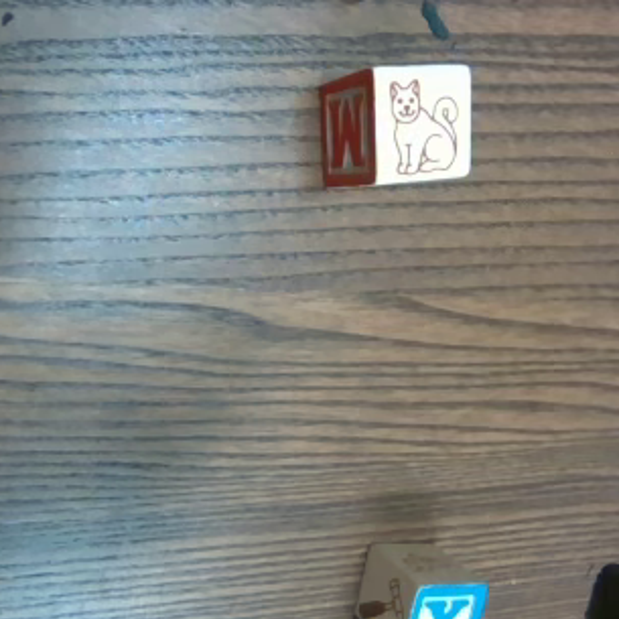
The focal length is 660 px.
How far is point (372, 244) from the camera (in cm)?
21.3
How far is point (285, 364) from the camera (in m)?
0.212
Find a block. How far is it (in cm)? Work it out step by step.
Position in the image: (394, 108)
Edge pixels: (320, 129), (470, 120)
Span in pixels = √((470 − 320)² + (129 − 120)²) = 150 px
Actual span ≈ 4.2 cm
Distance = focal length × actual span ÷ span in pixels = 660 × 4.2 ÷ 150 = 18.5 cm
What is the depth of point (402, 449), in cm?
23.5
